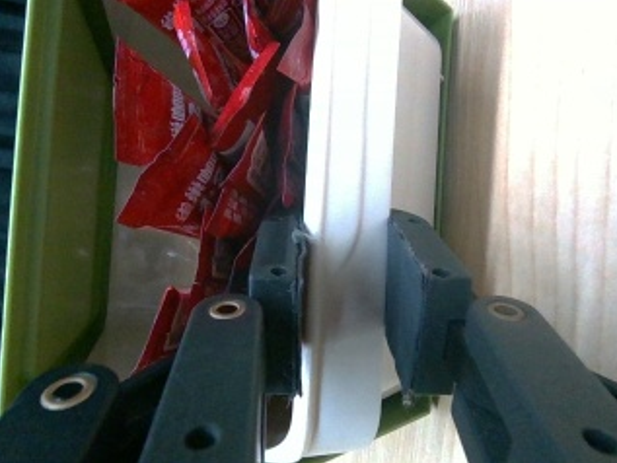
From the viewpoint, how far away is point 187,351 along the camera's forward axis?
6.2 cm

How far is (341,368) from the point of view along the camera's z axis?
0.09m

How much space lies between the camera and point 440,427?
13.9cm

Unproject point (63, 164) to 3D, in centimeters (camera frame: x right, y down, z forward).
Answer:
(-7.3, -2.0, 12.4)

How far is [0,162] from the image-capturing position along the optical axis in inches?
67.36

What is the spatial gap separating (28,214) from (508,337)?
0.12 m

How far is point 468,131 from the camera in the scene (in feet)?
0.46

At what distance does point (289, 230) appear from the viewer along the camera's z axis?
0.294 ft

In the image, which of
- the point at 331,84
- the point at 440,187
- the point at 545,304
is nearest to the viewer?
the point at 331,84

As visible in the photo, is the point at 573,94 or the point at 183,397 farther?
the point at 573,94

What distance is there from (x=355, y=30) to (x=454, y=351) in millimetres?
65

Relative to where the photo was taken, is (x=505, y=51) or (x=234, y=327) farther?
(x=505, y=51)

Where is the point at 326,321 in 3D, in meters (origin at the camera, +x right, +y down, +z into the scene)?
(0.003, 0.018, 0.085)

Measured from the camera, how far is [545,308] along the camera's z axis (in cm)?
10.8

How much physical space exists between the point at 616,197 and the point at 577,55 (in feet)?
0.12

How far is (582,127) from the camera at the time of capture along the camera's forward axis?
0.10 m

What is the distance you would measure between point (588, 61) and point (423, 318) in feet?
0.25

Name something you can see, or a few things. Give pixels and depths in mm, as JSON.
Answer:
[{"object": "white drawer", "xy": [347, 240], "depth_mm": 86}]
